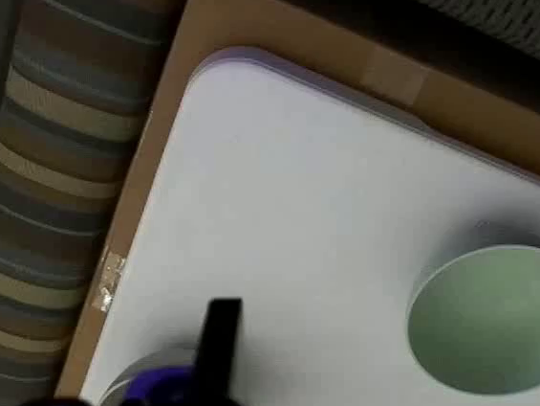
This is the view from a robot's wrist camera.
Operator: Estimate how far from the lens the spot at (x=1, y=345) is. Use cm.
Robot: 76.0 centimeters.
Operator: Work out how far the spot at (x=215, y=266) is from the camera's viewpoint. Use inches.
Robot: Depth: 24.9 inches.
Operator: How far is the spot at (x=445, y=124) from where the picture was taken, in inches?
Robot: 22.9 inches, roughly.
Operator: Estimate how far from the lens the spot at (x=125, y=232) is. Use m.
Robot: Looks like 0.642 meters.
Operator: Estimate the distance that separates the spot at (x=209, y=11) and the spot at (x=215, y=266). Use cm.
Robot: 21.8 centimeters
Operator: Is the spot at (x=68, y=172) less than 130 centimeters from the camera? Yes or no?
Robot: yes
